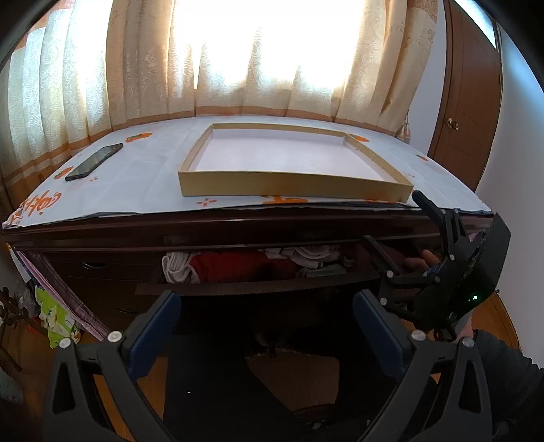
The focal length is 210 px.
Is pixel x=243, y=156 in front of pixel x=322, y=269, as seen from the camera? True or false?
False.

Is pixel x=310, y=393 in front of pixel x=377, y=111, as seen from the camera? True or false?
True.

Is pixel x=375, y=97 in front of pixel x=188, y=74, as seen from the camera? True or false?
False.

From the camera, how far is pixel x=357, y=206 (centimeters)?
About 20.6 cm.

